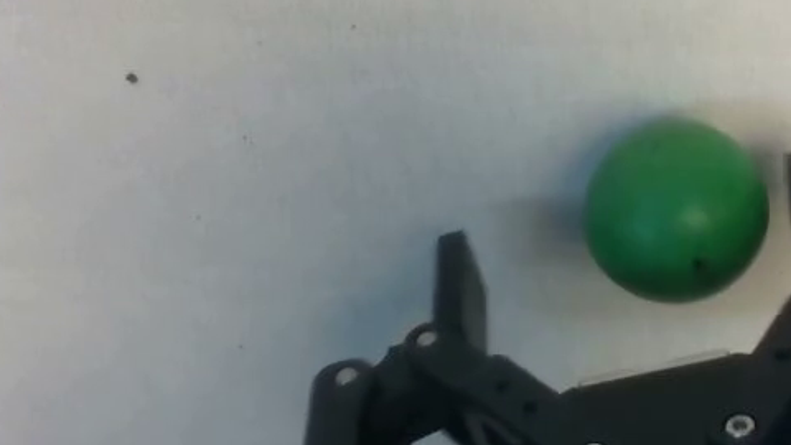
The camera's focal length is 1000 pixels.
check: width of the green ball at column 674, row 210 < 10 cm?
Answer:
Yes.
